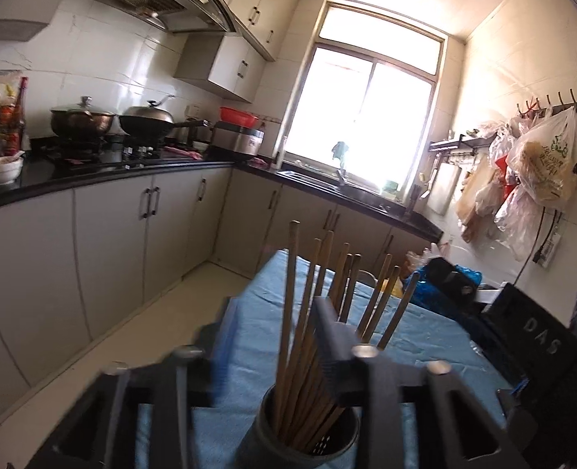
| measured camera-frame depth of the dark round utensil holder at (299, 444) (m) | 0.16 |
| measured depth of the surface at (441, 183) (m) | 1.55 |
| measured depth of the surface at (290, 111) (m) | 2.02 |
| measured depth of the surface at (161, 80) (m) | 1.24 |
